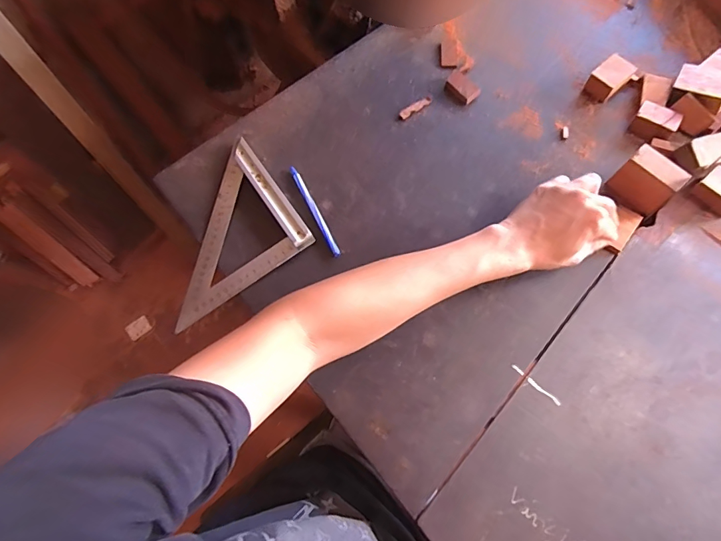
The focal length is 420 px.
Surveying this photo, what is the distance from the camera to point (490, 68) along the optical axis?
0.591m

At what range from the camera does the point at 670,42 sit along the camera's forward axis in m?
0.595

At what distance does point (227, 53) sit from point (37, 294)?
965 mm

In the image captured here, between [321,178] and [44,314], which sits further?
[44,314]

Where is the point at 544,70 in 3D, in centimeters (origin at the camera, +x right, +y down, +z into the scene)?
(25.5, -27.7, 58.5)

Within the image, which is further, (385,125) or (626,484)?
(385,125)

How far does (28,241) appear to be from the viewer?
4.043 ft

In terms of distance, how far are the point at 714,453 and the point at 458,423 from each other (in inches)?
9.69

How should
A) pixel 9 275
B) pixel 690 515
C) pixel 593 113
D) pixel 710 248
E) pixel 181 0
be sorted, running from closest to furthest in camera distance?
pixel 690 515
pixel 710 248
pixel 593 113
pixel 181 0
pixel 9 275

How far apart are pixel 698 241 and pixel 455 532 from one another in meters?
0.421

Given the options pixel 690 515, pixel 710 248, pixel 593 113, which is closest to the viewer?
pixel 690 515

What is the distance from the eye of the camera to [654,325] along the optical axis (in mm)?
456

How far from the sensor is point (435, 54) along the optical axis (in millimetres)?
608

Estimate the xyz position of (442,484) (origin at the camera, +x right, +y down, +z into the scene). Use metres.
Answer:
(0.081, 0.209, 0.414)

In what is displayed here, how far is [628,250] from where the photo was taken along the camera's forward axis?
0.489 meters

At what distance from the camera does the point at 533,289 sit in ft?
1.559

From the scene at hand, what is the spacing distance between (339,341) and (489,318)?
7.39 inches

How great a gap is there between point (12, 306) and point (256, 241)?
1.240 metres

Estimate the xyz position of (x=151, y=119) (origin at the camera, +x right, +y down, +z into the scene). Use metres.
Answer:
(-0.653, -0.470, 1.321)

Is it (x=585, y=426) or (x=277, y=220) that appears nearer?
(x=585, y=426)

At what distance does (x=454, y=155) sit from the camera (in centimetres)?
54.3

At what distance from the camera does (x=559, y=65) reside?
58.7cm

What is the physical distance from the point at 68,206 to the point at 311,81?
989 mm
